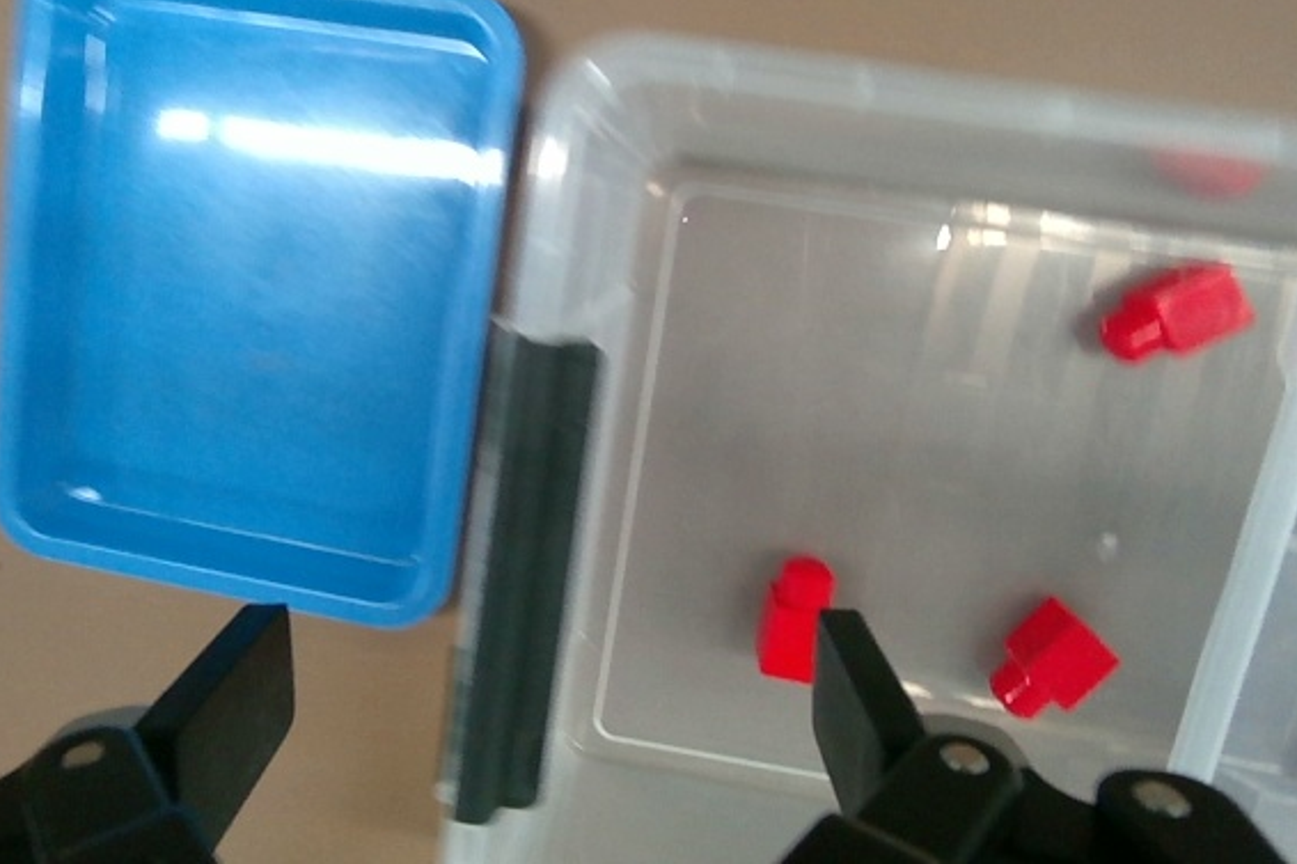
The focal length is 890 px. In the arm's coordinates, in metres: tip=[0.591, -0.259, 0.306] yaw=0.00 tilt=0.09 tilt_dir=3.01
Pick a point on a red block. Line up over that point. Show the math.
Red block: at (794, 617)
Going straight down, the gripper lands at: (639, 397)
Error right in the image ≈ 0.076 m
Error up in the image ≈ -0.106 m
Image right, in the arm's axes = (cos(yaw), sin(yaw)) = (cos(0.00), sin(0.00)) = (1.000, 0.000)
Image up, in the arm's axes = (-sin(yaw), cos(yaw)) = (0.000, 1.000)
Move = error right × image right + error up × image up = 0.076 × (1.000, 0.000) + (-0.106) × (0.000, 1.000) = (0.076, -0.106) m
Target = tip + move = (0.591, -0.259) + (0.076, -0.106) = (0.667, -0.365) m
Distance to move = √(0.076² + (-0.106)²) = 0.130 m
Lined up before the move (within 0.02 m)? 0.130 ≥ 0.02, so no
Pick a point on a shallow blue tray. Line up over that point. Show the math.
Shallow blue tray: at (255, 360)
Going straight down, the gripper lands at: (639, 397)
Error right in the image ≈ -0.211 m
Error up in the image ≈ 0.021 m
Image right, in the arm's axes = (cos(yaw), sin(yaw)) = (cos(0.00), sin(0.00)) = (1.000, 0.000)
Image up, in the arm's axes = (-sin(yaw), cos(yaw)) = (0.000, 1.000)
Move = error right × image right + error up × image up = -0.211 × (1.000, 0.000) + 0.021 × (0.000, 1.000) = (-0.211, 0.021) m
Target = tip + move = (0.591, -0.259) + (-0.211, 0.021) = (0.380, -0.238) m
Distance to move = √((-0.211)² + 0.021²) = 0.212 m
Lined up before the move (within 0.02 m)? 0.212 ≥ 0.02, so no
